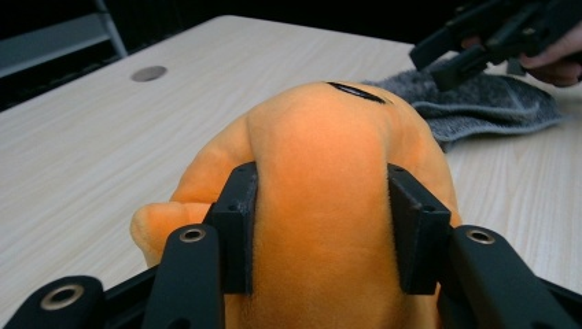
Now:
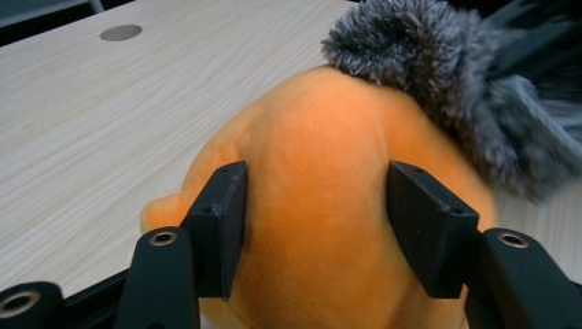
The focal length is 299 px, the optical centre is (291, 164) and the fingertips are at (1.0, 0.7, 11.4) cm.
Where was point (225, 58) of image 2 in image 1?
[241, 92]
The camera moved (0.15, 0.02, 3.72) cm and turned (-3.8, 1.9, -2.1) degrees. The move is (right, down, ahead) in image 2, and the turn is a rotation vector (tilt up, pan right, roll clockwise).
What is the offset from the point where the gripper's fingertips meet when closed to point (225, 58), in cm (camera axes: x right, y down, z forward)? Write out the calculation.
Same point in image 1: (241, 92)
Lens distortion: small, but there's too little parallax to triangulate reliably
Estimated depth ≈ 32.3 cm
Right of the camera ≈ -7.1 cm
Down from the camera ≈ -11.6 cm
From the fingertips = (right, down, depth) - fingertips = (-7.1, -11.6, 32.3) - (1.0, 0.7, 11.4) = (-8.1, -12.3, 20.9) cm
Between the fingers? no
